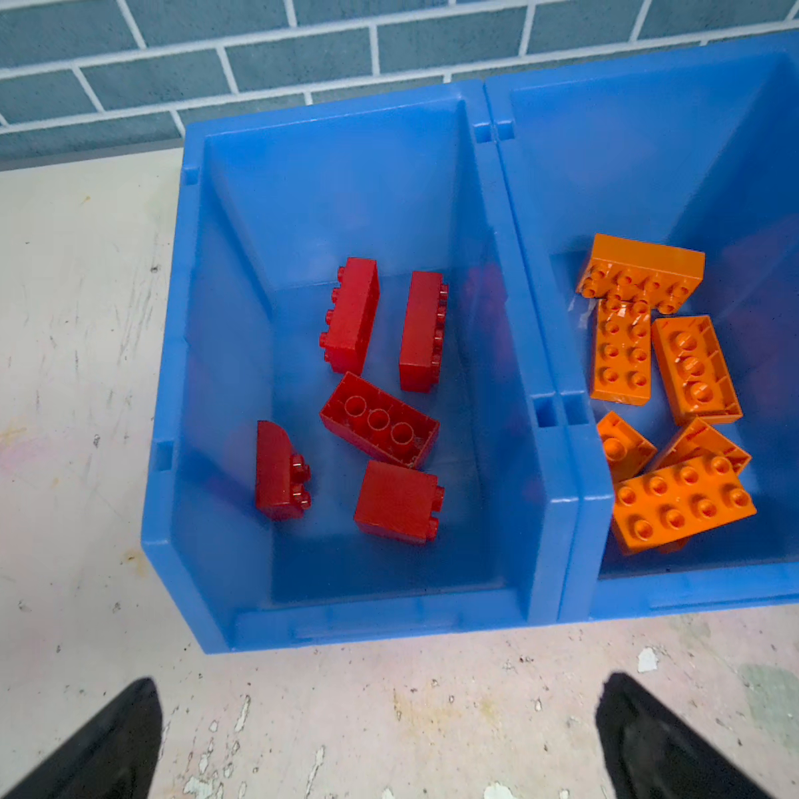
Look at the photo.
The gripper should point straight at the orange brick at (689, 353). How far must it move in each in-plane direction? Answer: 17.9 centimetres to the right and 0.7 centimetres up.
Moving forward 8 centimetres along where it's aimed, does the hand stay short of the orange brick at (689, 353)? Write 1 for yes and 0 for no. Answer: 1
